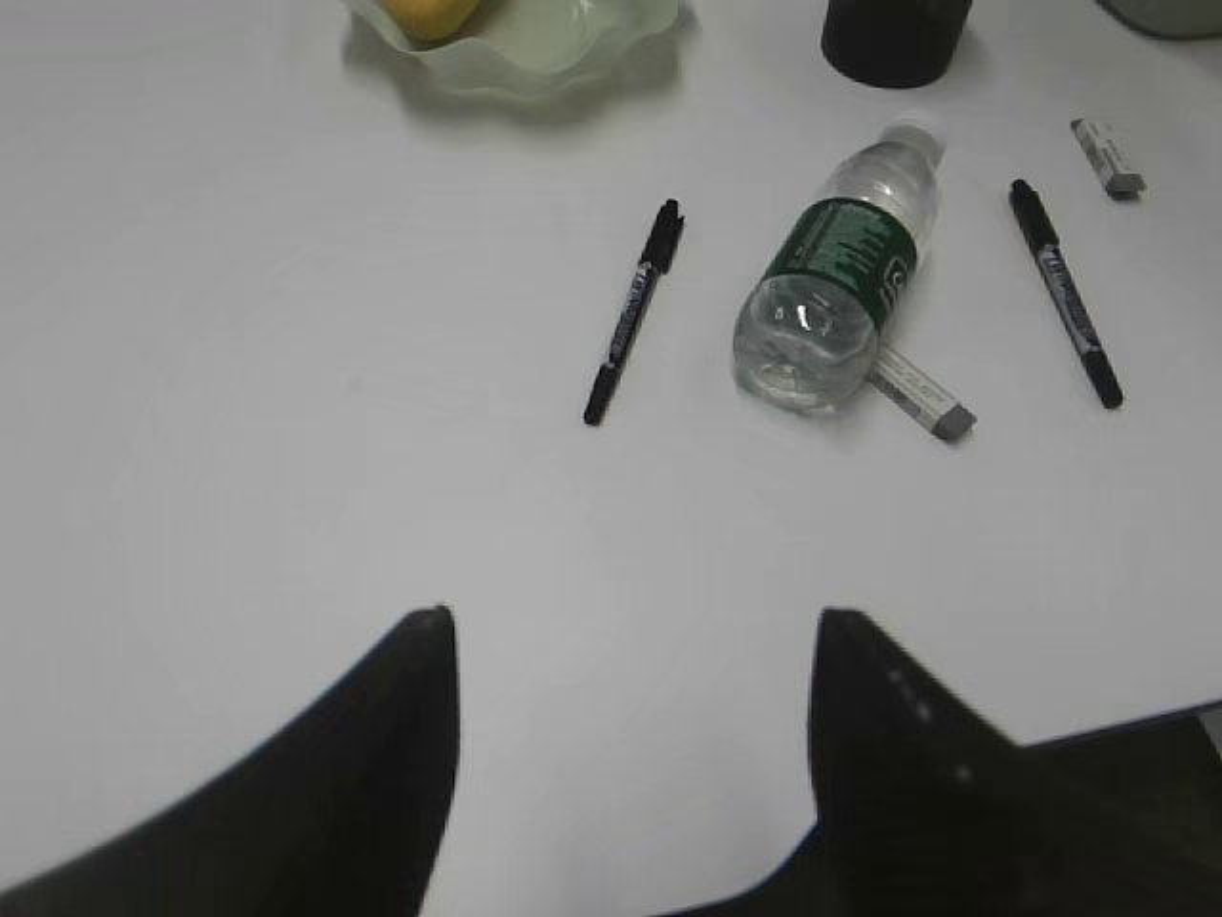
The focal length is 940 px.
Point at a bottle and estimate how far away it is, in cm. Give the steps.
Position in the image: (812, 319)
Endpoints: (792, 233), (903, 289)
Size in the image = sqrt((903 - 792)**2 + (289 - 233)**2) = 124 px
Physical size ~ 5.4 cm
Depth = focal length * physical size / size in the image = 940 * 5.4 / 124 = 40.9 cm
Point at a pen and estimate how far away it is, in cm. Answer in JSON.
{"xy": [1028, 211], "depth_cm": 48.5}
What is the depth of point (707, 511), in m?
0.393
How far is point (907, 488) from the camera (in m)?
0.401
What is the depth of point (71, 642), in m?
0.356
